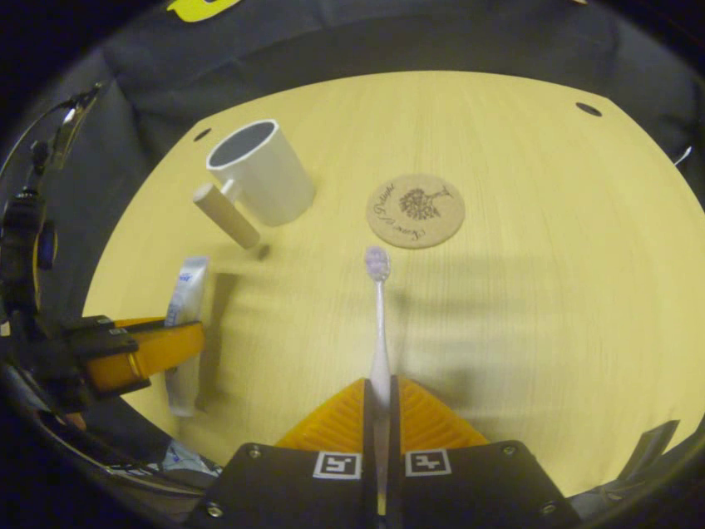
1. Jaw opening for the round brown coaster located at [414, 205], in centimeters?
About 9.1 cm across.
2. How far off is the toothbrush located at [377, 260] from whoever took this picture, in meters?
Its depth is about 0.162 m.
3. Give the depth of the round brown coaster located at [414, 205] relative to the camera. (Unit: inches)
It's about 9.5 in away.
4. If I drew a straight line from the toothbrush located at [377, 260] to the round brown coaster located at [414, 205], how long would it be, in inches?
Roughly 4.2 in.
